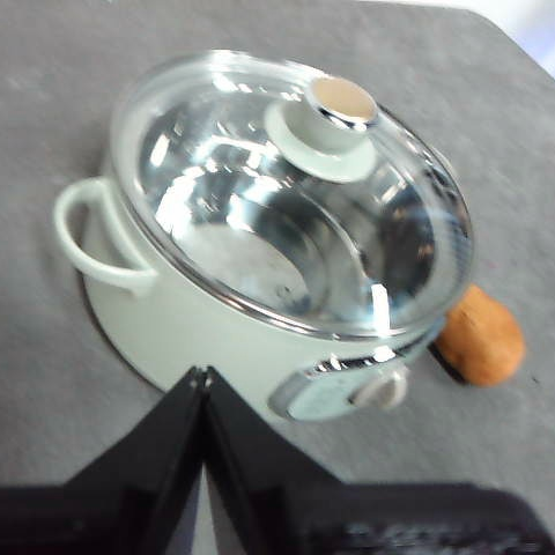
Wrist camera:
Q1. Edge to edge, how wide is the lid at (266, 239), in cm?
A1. About 13.8 centimetres

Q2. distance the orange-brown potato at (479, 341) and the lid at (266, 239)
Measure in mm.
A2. About 189 millimetres

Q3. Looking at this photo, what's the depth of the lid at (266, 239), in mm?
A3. About 453 millimetres

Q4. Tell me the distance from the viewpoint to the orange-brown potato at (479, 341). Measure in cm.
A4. About 42.3 centimetres

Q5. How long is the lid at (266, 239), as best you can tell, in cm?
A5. About 22.9 centimetres

